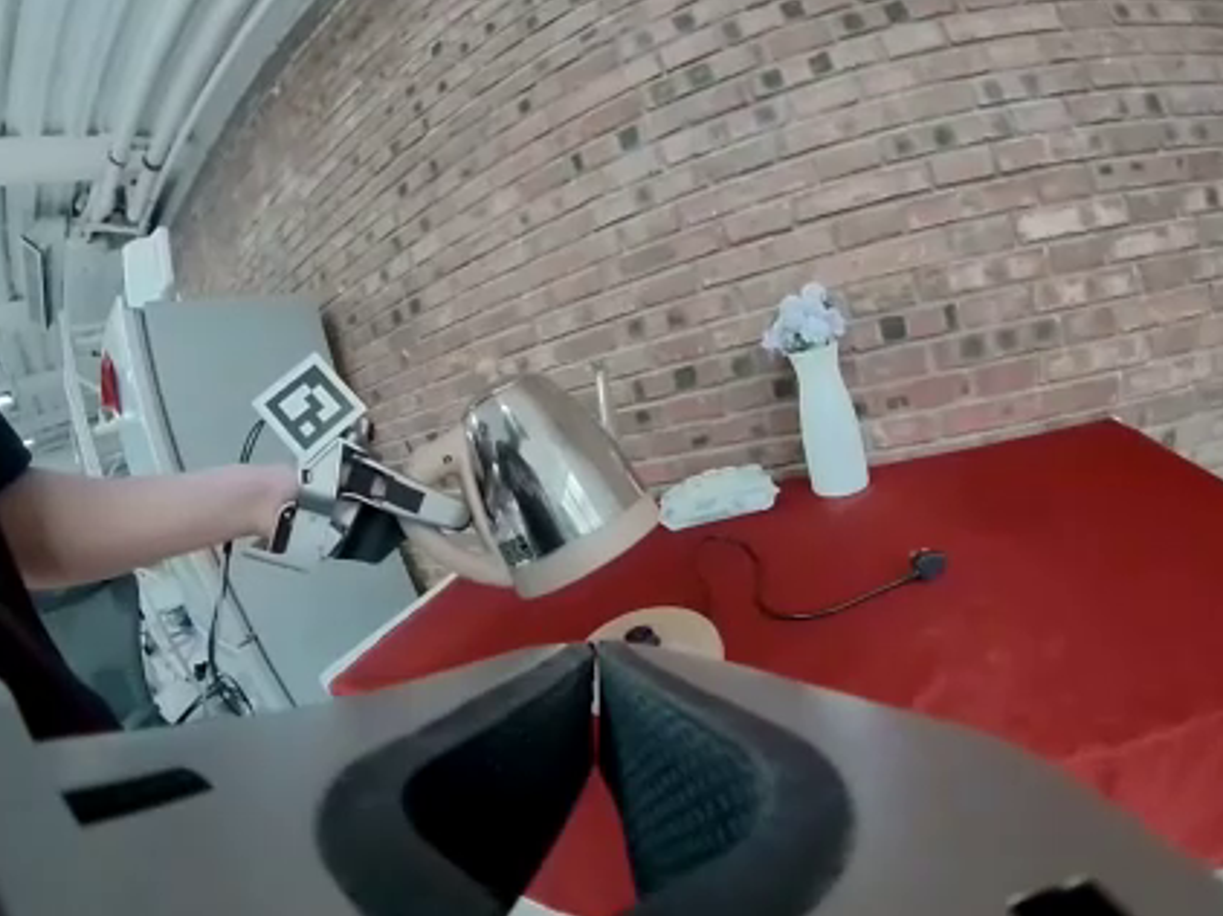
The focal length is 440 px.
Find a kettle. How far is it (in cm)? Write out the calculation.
Pixel: (552, 494)
Edges: (426, 557), (611, 437)
Size in pixels = √((611 - 426)² + (557 - 437)²) = 221 px
True size ≈ 19.1 cm
Depth = focal length · true size / size in pixels = 440 · 19.1 / 221 = 38.0 cm
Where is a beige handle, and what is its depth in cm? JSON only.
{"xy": [436, 465], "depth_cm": 37.4}
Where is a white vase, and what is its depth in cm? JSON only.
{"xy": [830, 427], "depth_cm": 63.8}
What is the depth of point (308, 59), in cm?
105.7
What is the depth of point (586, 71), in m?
0.74
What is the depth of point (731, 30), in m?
0.61
